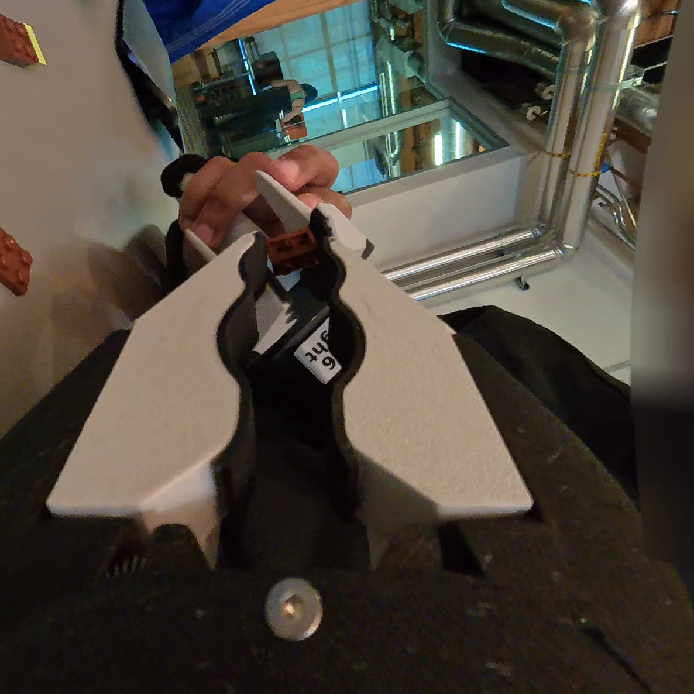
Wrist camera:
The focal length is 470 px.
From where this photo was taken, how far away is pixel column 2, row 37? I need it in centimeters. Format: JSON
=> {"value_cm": 15.6}
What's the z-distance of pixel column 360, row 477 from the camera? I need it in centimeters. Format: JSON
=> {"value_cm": 7.5}
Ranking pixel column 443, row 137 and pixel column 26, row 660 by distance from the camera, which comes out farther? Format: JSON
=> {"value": "pixel column 443, row 137"}
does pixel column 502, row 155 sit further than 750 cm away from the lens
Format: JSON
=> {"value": false}
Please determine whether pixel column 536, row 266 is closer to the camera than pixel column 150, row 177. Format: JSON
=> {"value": false}
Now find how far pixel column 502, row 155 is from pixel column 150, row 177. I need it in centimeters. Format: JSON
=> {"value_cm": 341.8}
